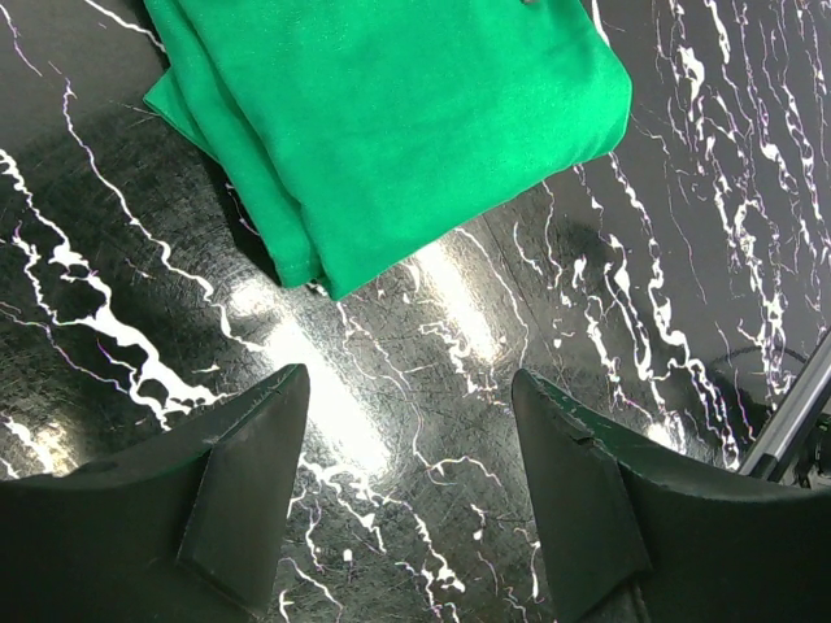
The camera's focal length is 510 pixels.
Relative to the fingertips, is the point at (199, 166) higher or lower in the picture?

higher

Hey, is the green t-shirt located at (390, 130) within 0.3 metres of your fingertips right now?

yes

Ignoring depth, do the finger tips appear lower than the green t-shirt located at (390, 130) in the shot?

yes

